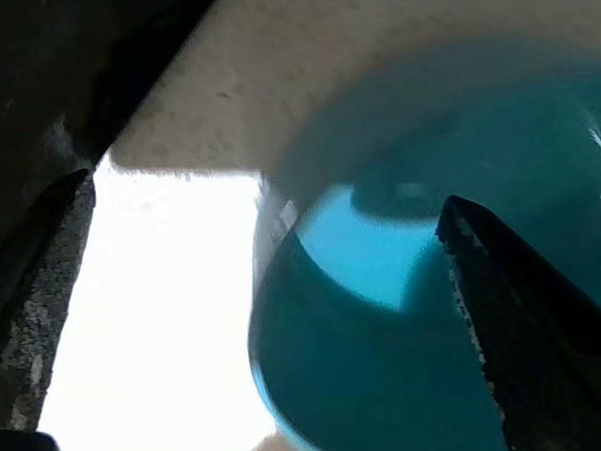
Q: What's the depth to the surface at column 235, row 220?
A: 6.6 inches
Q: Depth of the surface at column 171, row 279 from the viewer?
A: 6.9 inches
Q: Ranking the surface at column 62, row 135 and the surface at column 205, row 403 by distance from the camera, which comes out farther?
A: the surface at column 205, row 403
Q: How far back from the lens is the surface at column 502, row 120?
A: 5.9 inches
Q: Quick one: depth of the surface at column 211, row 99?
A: 5.7 inches
